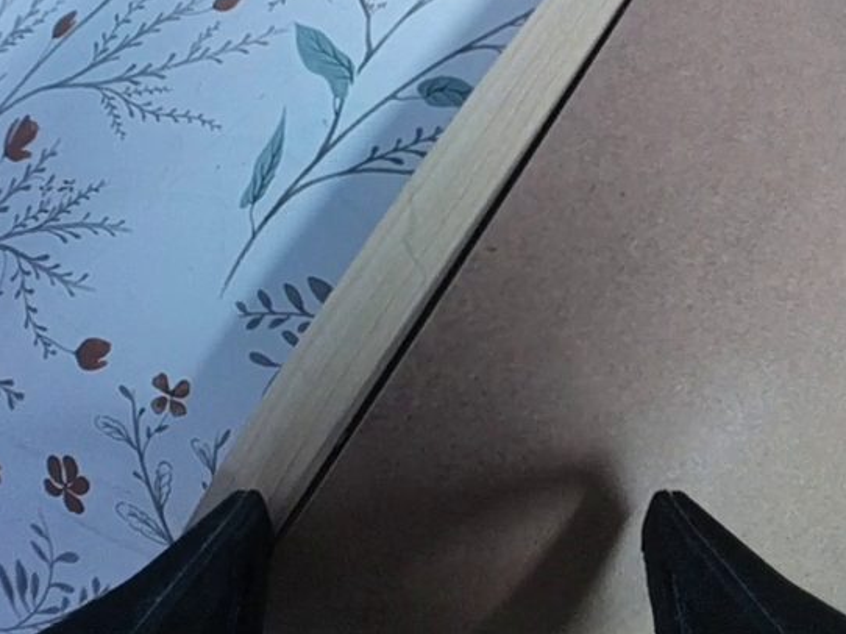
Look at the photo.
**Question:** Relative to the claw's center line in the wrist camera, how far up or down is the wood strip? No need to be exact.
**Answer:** Up by 3 cm.

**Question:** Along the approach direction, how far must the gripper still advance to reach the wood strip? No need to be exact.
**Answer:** 3 cm.

